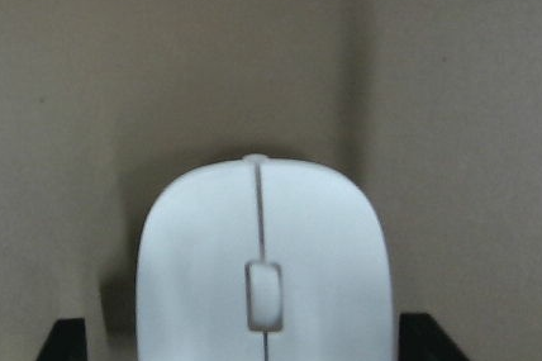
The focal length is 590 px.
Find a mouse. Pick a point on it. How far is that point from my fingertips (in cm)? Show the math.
Where the fingertips would meet: at (239, 335), depth ≈ 16.0 cm
Mouse: at (265, 312), depth ≈ 13.0 cm
Forward = object depth - fingertip depth = 13.0 - 16.0 = -3.0 cm
Right of the fingertips ≈ 0.3 cm
Down from the fingertips ≈ -1.6 cm
Straight-line distance = sqrt(forward^2 + right^2 + down^2) = sqrt((-3.0)^2 + 0.3^2 + (-1.6)^2) = 3.4 cm
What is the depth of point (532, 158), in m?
0.141
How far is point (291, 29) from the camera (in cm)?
13.5
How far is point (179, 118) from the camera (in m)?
0.141
